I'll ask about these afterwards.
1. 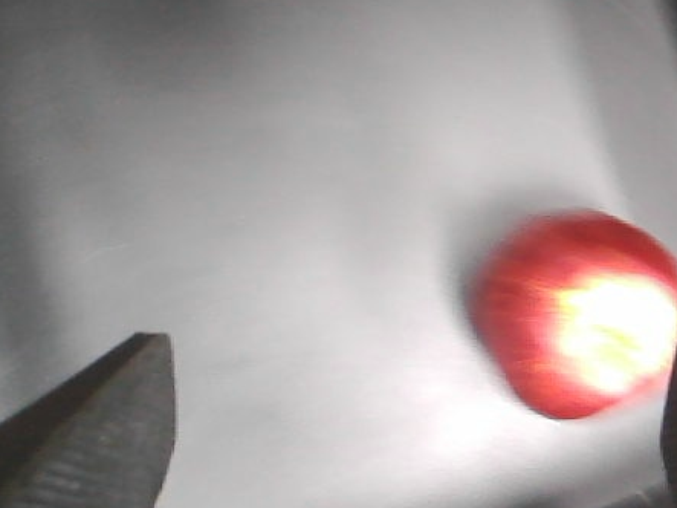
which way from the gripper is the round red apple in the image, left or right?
Right
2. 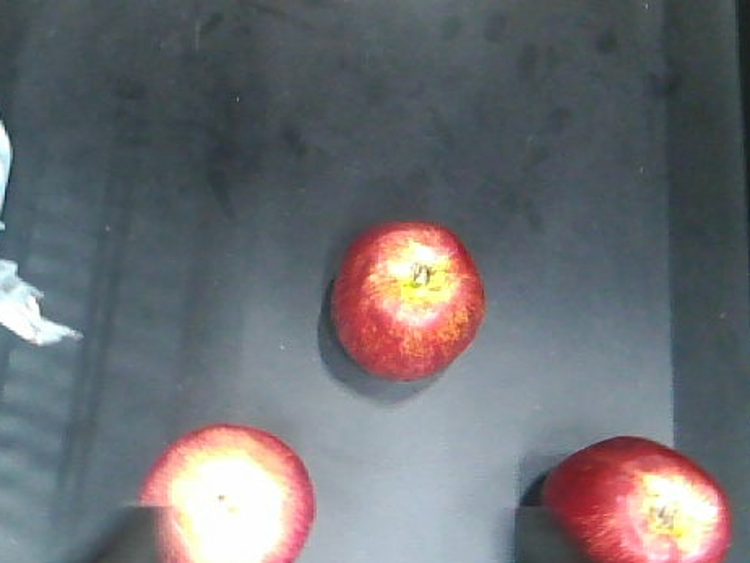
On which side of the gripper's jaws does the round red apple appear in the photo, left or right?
Left
